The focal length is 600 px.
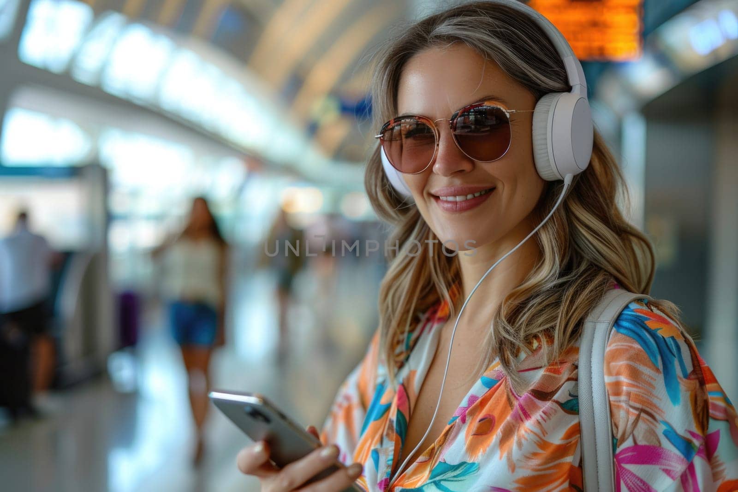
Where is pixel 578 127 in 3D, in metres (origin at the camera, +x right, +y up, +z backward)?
(0.44, 0.25, -1.26)

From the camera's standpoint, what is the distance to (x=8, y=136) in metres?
10.4

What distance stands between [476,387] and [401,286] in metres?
0.50

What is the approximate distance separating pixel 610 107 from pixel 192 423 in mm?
6311

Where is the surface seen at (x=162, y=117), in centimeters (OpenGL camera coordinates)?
(-549, 340, -1580)

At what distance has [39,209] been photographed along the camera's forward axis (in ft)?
23.8

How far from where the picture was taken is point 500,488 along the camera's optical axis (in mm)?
1048

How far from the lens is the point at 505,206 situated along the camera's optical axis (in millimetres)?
1282

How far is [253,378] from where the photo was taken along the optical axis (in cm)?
710

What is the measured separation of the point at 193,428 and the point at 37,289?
97.3 inches

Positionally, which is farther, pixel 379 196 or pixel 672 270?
pixel 672 270

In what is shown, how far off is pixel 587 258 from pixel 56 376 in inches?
274

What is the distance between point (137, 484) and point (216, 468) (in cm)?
57

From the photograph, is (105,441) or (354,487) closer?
(354,487)

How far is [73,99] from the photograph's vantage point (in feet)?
36.8

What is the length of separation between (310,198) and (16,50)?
11.5 meters

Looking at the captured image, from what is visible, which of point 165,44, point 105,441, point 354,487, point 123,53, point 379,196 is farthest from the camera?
point 165,44

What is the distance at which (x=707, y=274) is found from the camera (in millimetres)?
7375

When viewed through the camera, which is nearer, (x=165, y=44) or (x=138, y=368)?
(x=138, y=368)

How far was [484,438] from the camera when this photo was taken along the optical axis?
1.12 metres

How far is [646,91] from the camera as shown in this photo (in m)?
6.61

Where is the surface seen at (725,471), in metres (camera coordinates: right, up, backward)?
(0.58, -0.37, -0.96)

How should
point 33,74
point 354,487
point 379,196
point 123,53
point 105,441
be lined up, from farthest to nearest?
point 123,53 > point 33,74 > point 105,441 > point 379,196 > point 354,487
